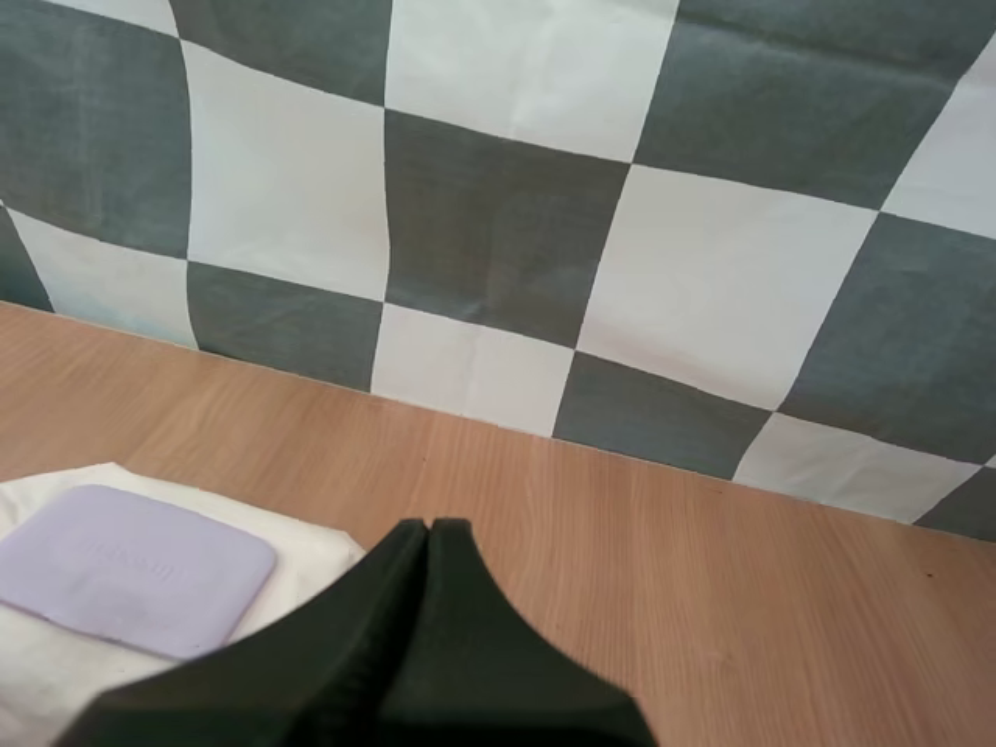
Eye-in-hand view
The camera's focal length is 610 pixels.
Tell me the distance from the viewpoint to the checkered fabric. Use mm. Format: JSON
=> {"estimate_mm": 389}
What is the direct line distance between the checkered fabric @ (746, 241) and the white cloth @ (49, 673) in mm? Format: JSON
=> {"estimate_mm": 422}
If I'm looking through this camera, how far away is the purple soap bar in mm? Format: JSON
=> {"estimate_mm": 260}
